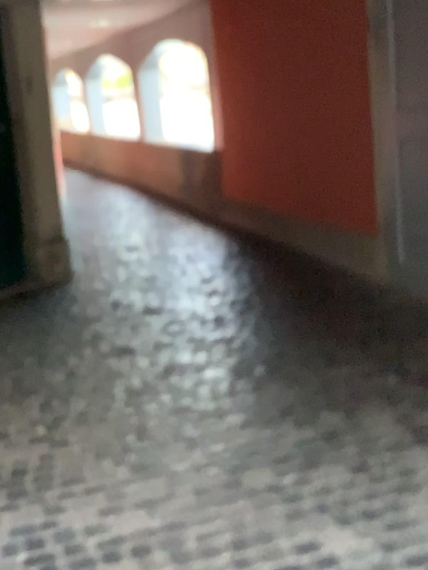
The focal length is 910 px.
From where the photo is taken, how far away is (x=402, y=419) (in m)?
3.58

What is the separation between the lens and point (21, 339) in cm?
485

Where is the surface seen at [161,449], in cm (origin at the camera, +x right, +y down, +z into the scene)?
(-20, 62, 341)

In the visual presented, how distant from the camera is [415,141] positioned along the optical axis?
191 inches

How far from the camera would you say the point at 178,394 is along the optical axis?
3.99 metres

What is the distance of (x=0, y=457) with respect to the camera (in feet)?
11.2

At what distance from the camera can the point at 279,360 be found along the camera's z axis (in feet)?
14.4

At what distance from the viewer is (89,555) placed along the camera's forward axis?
269cm

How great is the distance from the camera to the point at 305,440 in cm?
343

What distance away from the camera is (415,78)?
476cm
